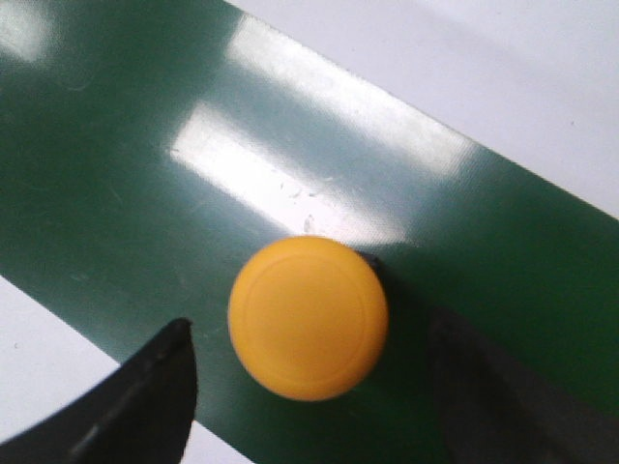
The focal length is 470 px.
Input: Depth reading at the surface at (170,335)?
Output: 10.1 centimeters
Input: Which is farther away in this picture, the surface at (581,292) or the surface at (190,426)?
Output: The surface at (581,292)
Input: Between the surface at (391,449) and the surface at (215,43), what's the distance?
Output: 17.4 centimeters
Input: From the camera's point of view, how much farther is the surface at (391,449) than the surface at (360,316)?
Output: 6.7 centimeters
